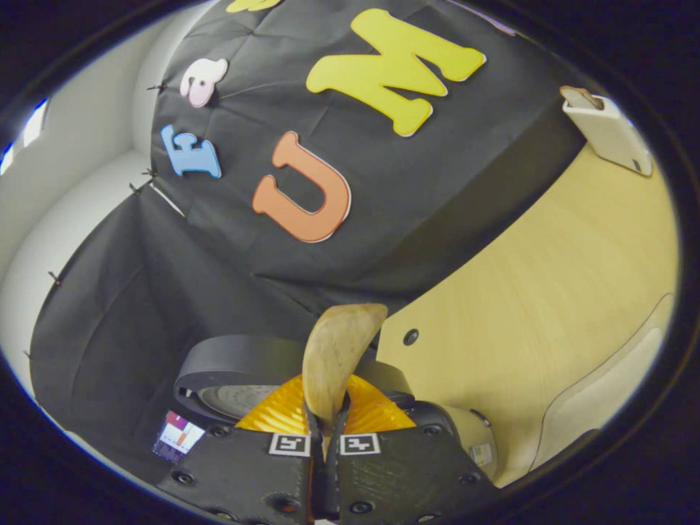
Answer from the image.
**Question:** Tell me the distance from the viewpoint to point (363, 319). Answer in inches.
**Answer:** 4.0 in.

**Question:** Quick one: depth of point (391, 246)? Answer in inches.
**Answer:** 27.5 in.

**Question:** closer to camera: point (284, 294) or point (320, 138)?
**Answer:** Point (320, 138).

